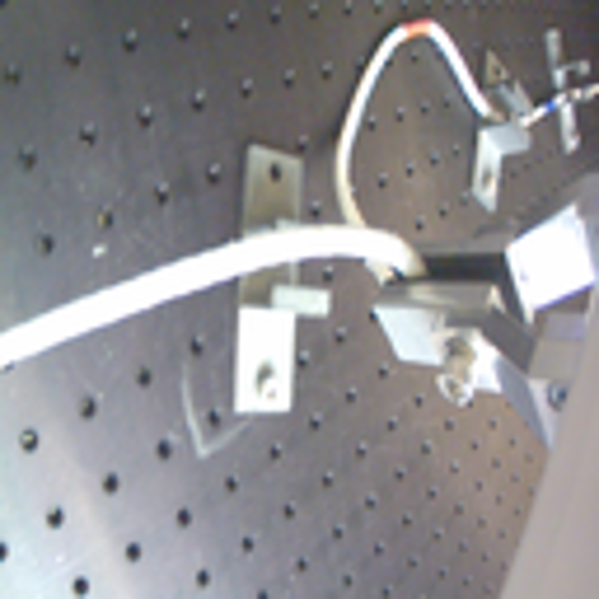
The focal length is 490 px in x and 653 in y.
**Tell me how far into the scene the surface at (53, 437) sits, measured from the camera. In centimeters, please. Leave out the unit.**
16

**farther from camera: the surface at (577, 109) than the surface at (264, 437)? (Y/N)**
Y

**I need to know which of the surface at (156, 339) and the surface at (582, 39) is farther from the camera.**
surface at (582, 39)

